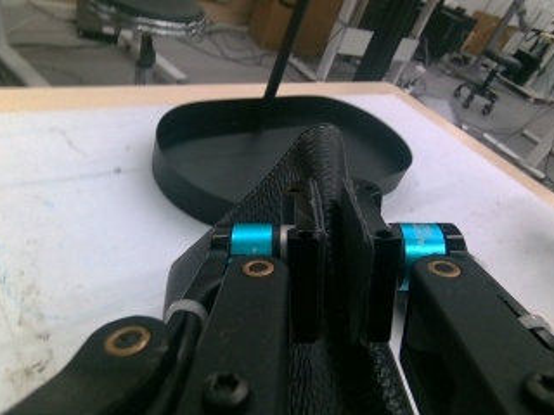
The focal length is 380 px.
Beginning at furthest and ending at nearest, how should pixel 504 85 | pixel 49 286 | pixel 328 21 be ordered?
pixel 504 85 → pixel 328 21 → pixel 49 286

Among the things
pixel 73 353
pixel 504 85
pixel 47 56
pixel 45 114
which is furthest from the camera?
pixel 504 85

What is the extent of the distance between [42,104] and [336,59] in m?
2.77

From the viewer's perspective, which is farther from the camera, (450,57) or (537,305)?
(450,57)

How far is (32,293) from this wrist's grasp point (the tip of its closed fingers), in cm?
18.2

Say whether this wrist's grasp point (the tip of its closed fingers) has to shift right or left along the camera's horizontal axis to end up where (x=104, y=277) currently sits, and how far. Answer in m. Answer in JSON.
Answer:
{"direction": "left", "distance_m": 0.118}

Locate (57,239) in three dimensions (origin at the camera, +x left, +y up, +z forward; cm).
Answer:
(13.7, -2.0, 24.1)

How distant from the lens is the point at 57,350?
193mm

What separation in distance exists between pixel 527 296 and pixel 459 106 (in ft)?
10.69

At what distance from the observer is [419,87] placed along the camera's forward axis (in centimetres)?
303.6

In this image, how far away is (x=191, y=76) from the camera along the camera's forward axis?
1.90 meters

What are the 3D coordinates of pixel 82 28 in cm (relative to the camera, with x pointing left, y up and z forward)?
(95.8, 88.5, 188.7)

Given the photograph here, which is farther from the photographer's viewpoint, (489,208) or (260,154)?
(489,208)

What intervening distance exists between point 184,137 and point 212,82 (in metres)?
1.69

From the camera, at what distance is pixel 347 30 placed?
220.7 cm

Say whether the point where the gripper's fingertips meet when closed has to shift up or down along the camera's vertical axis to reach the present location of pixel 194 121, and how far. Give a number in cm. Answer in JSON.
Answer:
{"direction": "up", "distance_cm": 9.0}

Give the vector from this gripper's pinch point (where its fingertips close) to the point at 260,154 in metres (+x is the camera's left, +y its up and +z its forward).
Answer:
(0.031, 0.061, 0.270)

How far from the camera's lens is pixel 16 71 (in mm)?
1376

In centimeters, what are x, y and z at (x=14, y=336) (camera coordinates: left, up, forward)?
(13.0, -6.4, 19.2)

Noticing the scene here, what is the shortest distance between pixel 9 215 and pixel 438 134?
56.6cm

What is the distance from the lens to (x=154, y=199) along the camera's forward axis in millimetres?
292

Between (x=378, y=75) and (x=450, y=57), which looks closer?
(x=378, y=75)

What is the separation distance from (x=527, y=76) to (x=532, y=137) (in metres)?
0.93

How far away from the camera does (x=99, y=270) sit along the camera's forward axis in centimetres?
23.3

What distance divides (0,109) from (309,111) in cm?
30.8

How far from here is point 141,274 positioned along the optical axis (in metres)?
0.24

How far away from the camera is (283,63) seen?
370mm
